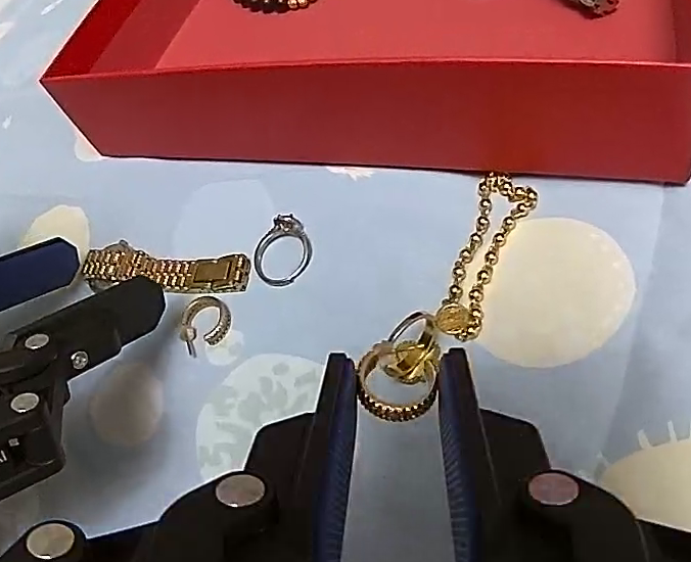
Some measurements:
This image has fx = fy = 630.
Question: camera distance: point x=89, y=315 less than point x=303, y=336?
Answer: yes

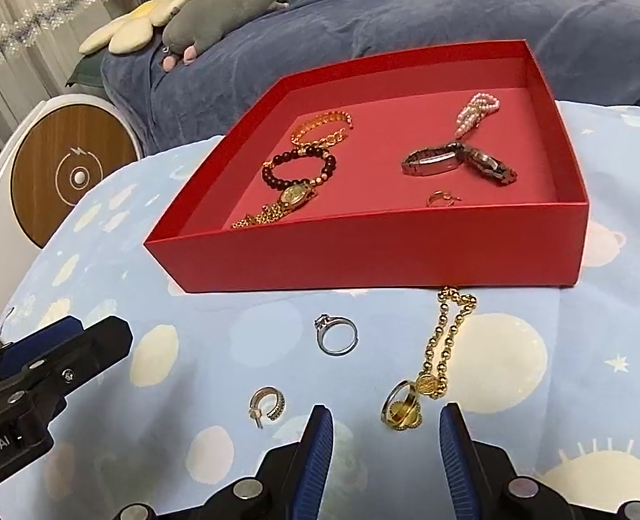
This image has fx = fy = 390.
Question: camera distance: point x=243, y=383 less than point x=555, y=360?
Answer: no

